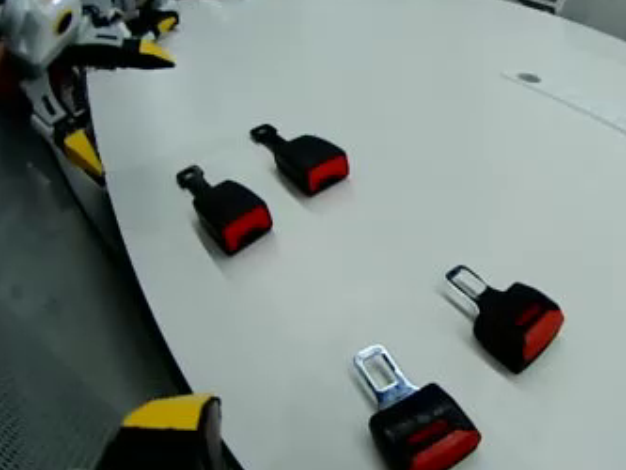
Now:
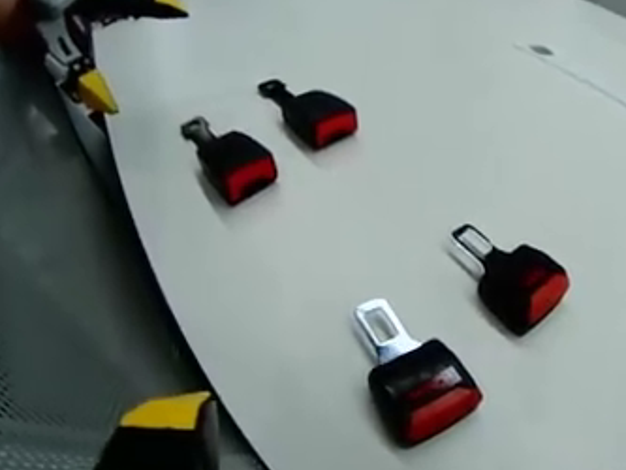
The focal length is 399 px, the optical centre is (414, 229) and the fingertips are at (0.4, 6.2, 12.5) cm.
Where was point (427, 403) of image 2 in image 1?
[427, 446]
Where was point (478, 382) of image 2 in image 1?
[476, 424]
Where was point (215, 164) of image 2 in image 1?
[211, 215]
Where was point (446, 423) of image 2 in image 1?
[446, 465]
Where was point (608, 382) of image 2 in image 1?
[605, 411]
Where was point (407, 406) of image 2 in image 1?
[408, 450]
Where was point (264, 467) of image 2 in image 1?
out of view
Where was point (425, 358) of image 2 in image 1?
[424, 402]
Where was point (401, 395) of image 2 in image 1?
[402, 439]
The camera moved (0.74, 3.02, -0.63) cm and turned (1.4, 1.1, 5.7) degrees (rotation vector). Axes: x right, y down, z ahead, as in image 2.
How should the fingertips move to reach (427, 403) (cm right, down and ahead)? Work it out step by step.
In image 1: (427, 446)
Lens distortion: too large to triangulate
Depth ≈ 19.0 cm
Right of the camera ≈ 0.7 cm
Down from the camera ≈ 8.9 cm
Offset = (right, down, depth) − fingertips = (0.7, 8.9, 19.0) − (0.4, 6.2, 12.5) = (0.3, 2.7, 6.5) cm
Between the fingers? no
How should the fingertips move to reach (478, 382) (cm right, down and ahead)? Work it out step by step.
In image 1: (476, 424)
Lens distortion: too large to triangulate
Depth ≈ 22.4 cm
Right of the camera ≈ 3.8 cm
Down from the camera ≈ 9.2 cm
Offset = (right, down, depth) − fingertips = (3.8, 9.2, 22.4) − (0.4, 6.2, 12.5) = (3.4, 3.0, 9.9) cm
Between the fingers? no
